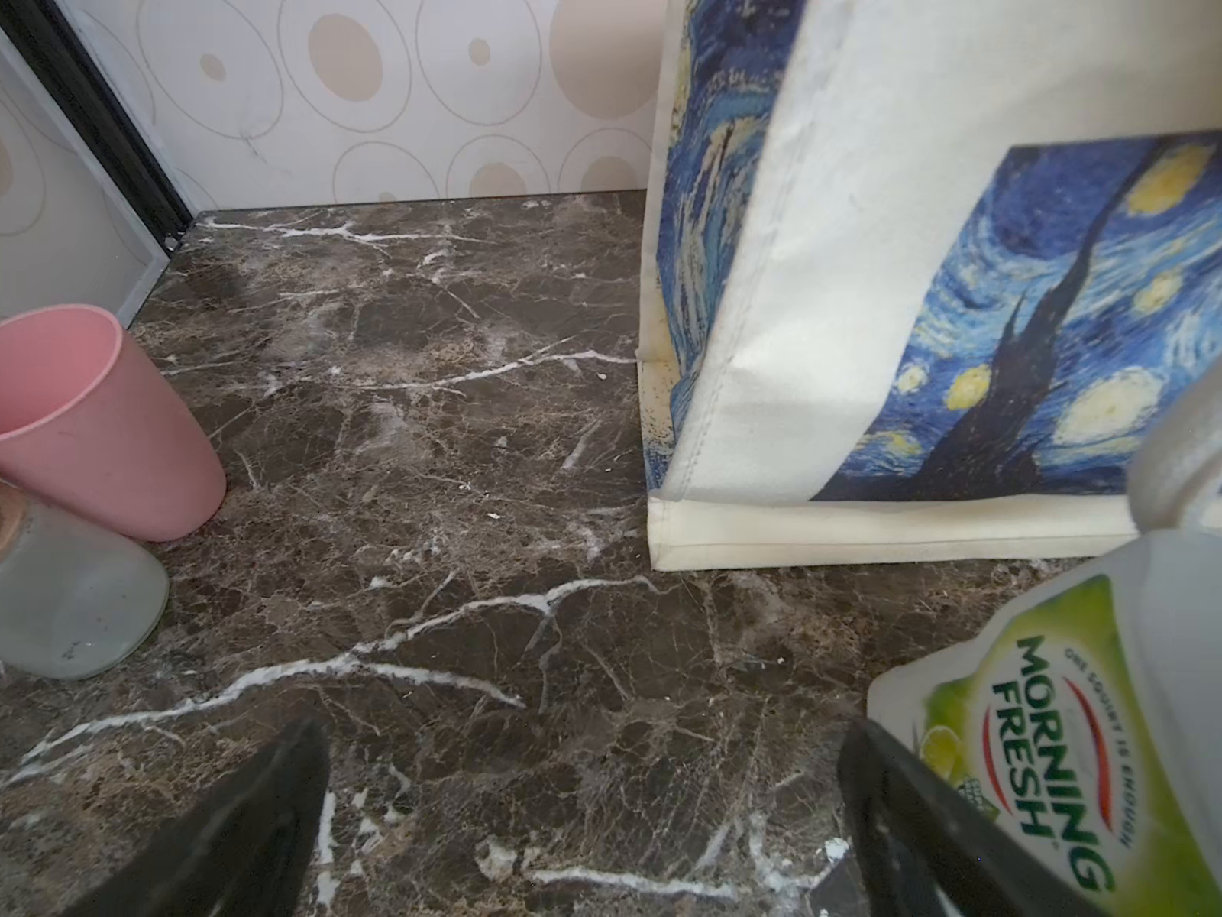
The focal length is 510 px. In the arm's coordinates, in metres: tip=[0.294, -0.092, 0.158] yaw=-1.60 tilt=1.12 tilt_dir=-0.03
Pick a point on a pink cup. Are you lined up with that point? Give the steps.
Pink cup: at (76, 422)
Going straight down, the gripper lands at: (586, 818)
Offset right in the image ≈ -0.210 m
Offset up in the image ≈ 0.124 m
Image right, in the arm's axes = (cos(yaw), sin(yaw)) = (cos(-1.60), sin(-1.60)) = (-0.029, -1.000)
Image up, in the arm's axes = (-sin(yaw), cos(yaw)) = (1.000, -0.029)
Move = offset right × image right + offset up × image up = -0.210 × (-0.029, -1.000) + 0.124 × (1.000, -0.029) = (0.130, 0.206) m
New position = tip + move = (0.294, -0.092) + (0.130, 0.206) = (0.424, 0.114) m
Length of the move = √(0.130² + 0.206²) = 0.244 m
Lined up (within 0.02 m)? 0.244 ≥ 0.02, so no
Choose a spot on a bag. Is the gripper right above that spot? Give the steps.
Bag: at (982, 208)
Going straight down, the gripper lands at: (586, 818)
Offset right in the image ≈ 0.100 m
Offset up in the image ≈ 0.105 m
Image right, in the arm's axes = (cos(yaw), sin(yaw)) = (cos(-1.60), sin(-1.60)) = (-0.029, -1.000)
Image up, in the arm's axes = (-sin(yaw), cos(yaw)) = (1.000, -0.029)
Move = offset right × image right + offset up × image up = 0.100 × (-0.029, -1.000) + 0.105 × (1.000, -0.029) = (0.102, -0.103) m
New position = tip + move = (0.294, -0.092) + (0.102, -0.103) = (0.396, -0.195) m
Length of the move = √(0.102² + (-0.103)²) = 0.145 m
Lined up (within 0.02 m)? 0.145 ≥ 0.02, so no
